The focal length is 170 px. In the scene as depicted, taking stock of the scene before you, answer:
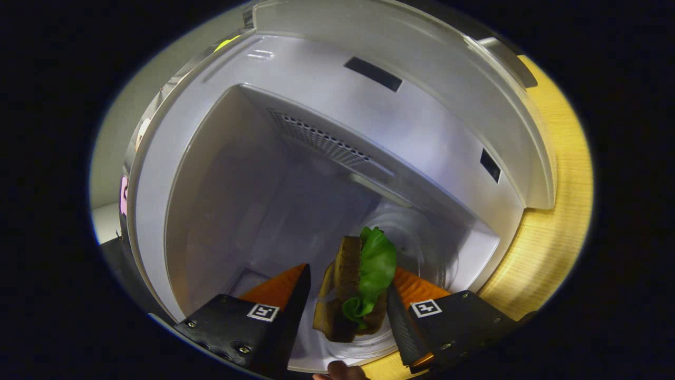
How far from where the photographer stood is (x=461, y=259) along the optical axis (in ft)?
0.33

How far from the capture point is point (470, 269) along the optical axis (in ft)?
0.30
